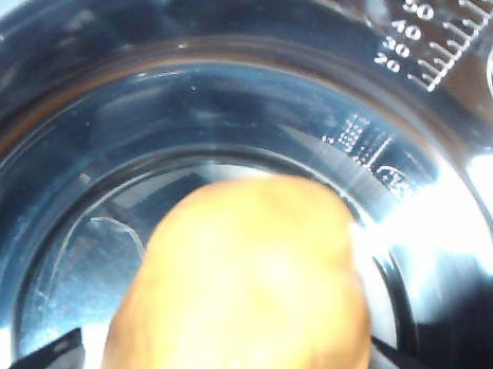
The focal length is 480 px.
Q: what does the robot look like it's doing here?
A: It seems to be picking up or placing a rounded item at a shiny scale or bowl-like surface.
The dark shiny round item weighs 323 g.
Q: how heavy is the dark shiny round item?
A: The dark shiny round item weighs 323 g.
Q: From the camera, how far is the orange-brown potato at [237, 324]?
A: 9.4 centimeters.
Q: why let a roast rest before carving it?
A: Resting lets the juices settle back into the meat so fewer run out when it's cut.
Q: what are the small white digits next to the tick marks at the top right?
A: numbers on a measuring scale
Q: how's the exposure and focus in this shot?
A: blurry, with overexposed highlights
Q: sideways + vertical offset from gripper axis to the orange-brown potato at [237, 324]
A: 0.4 centimeters to the right, then 2.4 centimeters up.
